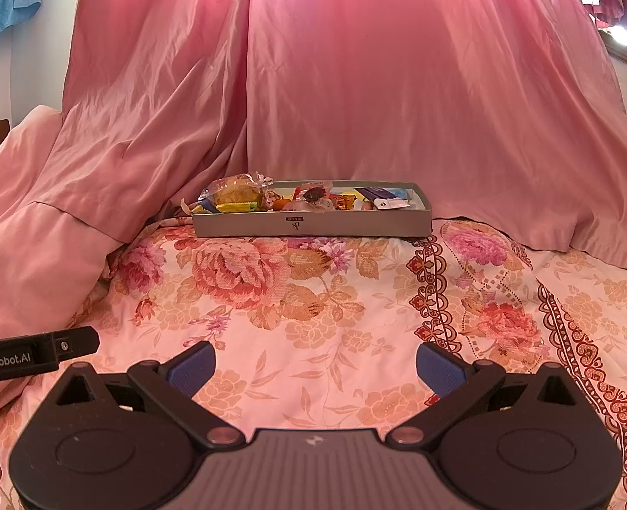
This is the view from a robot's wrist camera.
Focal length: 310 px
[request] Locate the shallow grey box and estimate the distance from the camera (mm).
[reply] 313,227, 412 mm
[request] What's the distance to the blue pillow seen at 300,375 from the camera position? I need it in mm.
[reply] No blue pillow visible.
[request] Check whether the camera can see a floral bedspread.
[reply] Yes.
